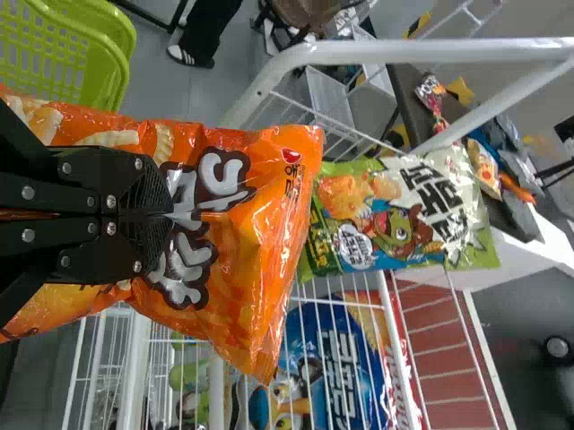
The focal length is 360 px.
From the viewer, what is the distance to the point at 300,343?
45.8 cm

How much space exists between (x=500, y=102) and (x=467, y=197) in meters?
0.11

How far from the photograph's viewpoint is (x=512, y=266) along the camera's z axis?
79.27 inches

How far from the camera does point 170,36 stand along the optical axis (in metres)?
1.80

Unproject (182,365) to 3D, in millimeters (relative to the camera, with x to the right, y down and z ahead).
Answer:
(-221, 314, 718)

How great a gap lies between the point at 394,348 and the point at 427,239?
0.15 meters

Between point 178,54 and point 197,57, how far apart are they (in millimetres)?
94

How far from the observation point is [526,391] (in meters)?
2.31

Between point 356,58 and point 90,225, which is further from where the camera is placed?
point 356,58

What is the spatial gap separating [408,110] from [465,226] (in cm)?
102.7

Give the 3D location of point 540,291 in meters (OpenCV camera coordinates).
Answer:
(2.192, 0.695, 3.078)

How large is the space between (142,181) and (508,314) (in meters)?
3.09

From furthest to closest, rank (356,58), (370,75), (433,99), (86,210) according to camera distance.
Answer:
1. (370,75)
2. (433,99)
3. (356,58)
4. (86,210)

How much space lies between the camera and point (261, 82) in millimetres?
338

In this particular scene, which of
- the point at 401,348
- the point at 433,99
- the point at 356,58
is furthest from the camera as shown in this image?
the point at 433,99

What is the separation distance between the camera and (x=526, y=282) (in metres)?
3.02

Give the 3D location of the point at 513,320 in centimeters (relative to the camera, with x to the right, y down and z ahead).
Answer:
(166.8, 80.9, 262.7)

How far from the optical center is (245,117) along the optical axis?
375 mm

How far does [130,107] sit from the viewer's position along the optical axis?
4.873 feet

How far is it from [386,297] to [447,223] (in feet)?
0.43

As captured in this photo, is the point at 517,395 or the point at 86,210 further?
the point at 517,395

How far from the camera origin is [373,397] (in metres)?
0.41

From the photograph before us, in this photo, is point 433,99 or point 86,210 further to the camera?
point 433,99
